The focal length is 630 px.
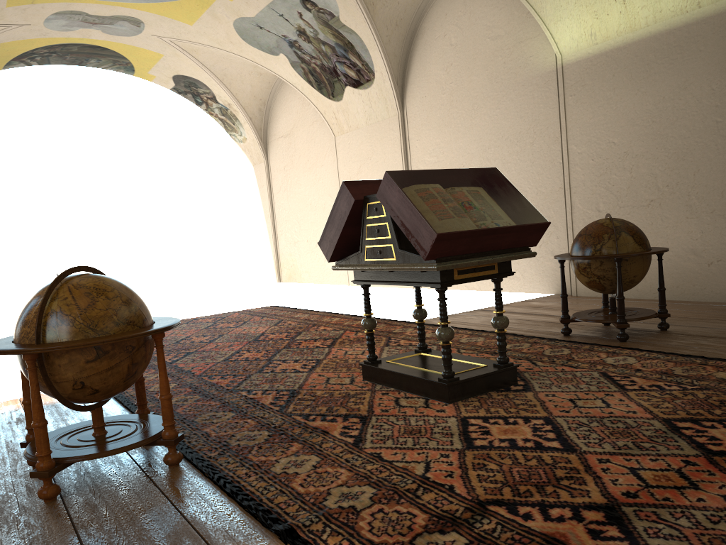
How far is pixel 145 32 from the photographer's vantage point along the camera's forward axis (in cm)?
1701

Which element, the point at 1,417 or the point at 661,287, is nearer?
the point at 1,417

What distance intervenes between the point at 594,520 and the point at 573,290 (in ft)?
28.7

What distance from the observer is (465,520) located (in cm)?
312

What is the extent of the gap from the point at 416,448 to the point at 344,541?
1268 millimetres

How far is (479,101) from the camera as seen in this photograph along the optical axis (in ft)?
42.0

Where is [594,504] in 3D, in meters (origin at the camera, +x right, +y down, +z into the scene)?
(1.17, 1.11, 3.17)

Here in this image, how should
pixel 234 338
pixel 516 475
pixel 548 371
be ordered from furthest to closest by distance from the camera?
pixel 234 338
pixel 548 371
pixel 516 475

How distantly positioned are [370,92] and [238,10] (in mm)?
3674

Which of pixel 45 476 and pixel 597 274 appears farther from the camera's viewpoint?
pixel 597 274

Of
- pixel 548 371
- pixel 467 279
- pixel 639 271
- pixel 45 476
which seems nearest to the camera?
pixel 45 476

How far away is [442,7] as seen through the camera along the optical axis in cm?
1337

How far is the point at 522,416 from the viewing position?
15.3 ft

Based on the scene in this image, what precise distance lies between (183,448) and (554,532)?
2822 mm

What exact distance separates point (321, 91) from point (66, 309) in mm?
13807

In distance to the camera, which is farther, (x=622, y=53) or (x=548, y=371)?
(x=622, y=53)

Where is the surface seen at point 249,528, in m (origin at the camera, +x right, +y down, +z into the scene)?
(-0.60, 1.28, 3.32)

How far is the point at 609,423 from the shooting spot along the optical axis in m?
4.34

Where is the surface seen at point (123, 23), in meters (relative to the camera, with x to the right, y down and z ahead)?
(-6.27, -6.84, 16.46)

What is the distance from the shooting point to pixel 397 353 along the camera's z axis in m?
7.48

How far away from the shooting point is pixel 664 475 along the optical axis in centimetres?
344

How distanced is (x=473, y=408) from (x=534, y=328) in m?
3.75

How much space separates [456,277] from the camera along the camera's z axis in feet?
16.9
